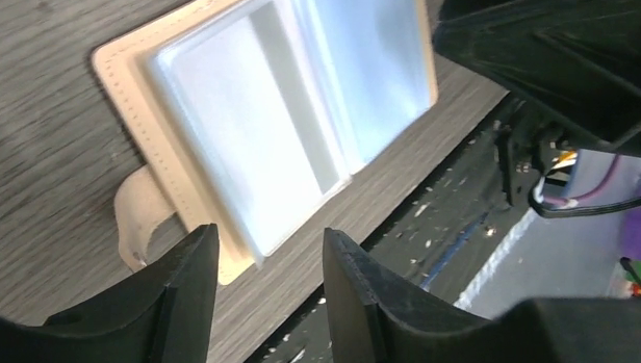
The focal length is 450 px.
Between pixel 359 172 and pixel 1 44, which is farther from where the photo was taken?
pixel 359 172

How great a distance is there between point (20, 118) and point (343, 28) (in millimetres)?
128

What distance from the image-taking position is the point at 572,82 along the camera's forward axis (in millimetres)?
182

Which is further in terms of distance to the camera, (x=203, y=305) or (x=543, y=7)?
(x=543, y=7)

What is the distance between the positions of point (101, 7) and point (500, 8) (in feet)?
0.46

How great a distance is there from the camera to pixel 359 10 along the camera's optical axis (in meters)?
0.20

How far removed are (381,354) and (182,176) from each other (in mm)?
114

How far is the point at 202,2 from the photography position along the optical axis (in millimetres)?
150

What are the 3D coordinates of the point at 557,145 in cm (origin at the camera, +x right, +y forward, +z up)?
(19.1, 38.4, 3.0)

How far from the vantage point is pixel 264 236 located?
18.8 centimetres

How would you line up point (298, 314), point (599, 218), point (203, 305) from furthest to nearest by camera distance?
point (599, 218) → point (298, 314) → point (203, 305)

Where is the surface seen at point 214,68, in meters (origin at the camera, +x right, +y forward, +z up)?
(-0.037, 0.154, 0.039)

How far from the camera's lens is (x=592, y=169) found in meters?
0.48

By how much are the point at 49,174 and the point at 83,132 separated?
16 millimetres

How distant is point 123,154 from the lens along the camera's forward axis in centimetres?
14.4

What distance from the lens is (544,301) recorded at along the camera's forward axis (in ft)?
0.12

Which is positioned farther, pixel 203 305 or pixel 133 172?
pixel 133 172

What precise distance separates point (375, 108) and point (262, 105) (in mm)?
68

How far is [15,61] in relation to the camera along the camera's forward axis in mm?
116

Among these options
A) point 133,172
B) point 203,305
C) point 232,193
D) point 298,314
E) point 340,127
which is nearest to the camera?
point 203,305

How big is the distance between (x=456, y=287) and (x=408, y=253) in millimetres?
77

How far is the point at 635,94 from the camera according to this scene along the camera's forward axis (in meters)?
0.17

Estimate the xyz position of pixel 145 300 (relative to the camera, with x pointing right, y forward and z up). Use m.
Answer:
(-0.033, 0.082, -0.022)
